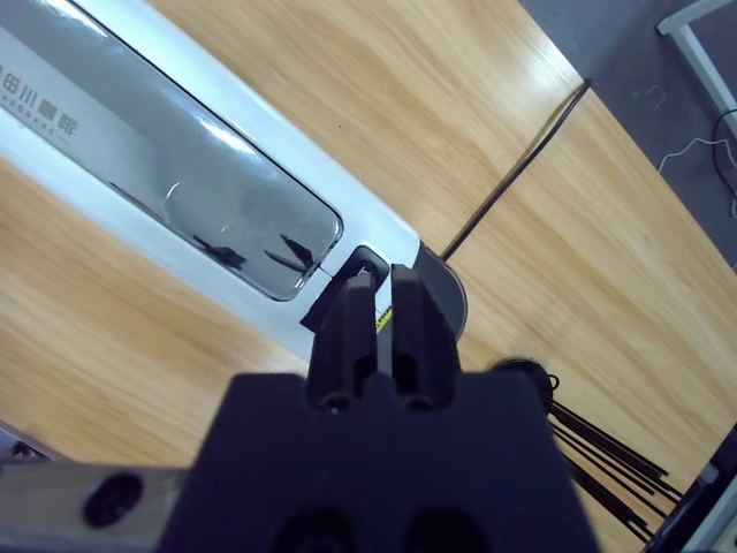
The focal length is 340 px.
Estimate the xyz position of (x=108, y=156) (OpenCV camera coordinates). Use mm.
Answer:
(-108, -55, 135)

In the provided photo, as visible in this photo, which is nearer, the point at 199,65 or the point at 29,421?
the point at 199,65

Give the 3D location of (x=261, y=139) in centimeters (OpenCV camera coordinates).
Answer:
(-5.2, -6.8, 15.2)

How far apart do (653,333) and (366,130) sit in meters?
0.486

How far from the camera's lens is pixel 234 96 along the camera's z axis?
0.153m

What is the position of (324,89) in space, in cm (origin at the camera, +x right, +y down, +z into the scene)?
(-5.6, -21.0, 35.3)

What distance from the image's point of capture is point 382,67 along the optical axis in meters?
0.362

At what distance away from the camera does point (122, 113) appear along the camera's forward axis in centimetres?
13.4

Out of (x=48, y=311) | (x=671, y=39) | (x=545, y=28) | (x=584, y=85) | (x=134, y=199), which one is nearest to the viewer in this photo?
(x=134, y=199)

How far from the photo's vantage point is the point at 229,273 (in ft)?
0.508

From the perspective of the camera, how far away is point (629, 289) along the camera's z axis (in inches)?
18.41

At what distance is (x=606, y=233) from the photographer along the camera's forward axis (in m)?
0.447

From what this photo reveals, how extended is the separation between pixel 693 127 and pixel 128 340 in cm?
198.5

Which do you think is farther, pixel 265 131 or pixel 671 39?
pixel 671 39

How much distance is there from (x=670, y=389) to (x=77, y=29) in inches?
28.58

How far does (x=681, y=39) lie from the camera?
124.4cm

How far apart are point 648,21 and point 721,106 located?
48.1cm

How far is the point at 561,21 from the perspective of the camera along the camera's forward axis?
1.178m

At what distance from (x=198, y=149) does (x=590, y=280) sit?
0.474 metres

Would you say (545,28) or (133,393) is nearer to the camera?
(133,393)

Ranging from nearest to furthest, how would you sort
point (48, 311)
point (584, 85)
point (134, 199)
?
point (134, 199)
point (48, 311)
point (584, 85)

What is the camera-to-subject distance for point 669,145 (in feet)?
4.414

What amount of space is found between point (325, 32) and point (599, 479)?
2.242 ft
